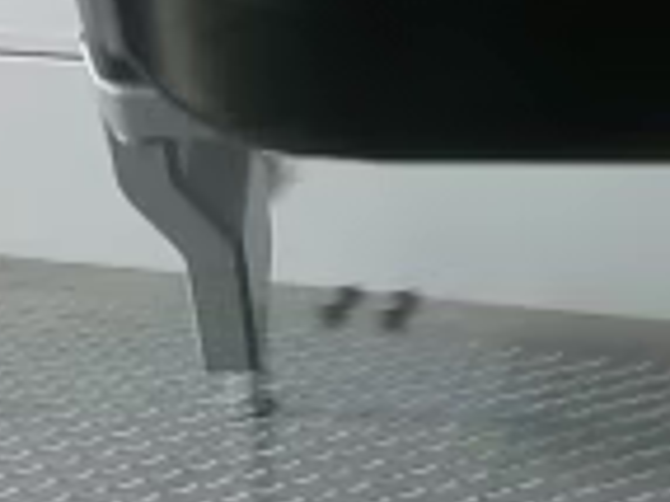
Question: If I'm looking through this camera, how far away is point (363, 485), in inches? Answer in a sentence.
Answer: The depth of point (363, 485) is 20.4 inches.

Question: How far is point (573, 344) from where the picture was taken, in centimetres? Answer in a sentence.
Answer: In this image, the depth of point (573, 344) is roughly 65.9 centimetres.

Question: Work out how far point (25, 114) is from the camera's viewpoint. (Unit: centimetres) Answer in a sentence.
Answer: Seen from the camera, point (25, 114) lies at a depth of 126.7 centimetres.

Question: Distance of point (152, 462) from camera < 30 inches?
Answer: Yes

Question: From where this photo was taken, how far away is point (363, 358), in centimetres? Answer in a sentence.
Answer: The estimated depth of point (363, 358) from the camera is 64.2 centimetres.

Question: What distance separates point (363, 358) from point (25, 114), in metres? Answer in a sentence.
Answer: Measured in 3D, the distance from point (363, 358) to point (25, 114) is 0.707 metres.

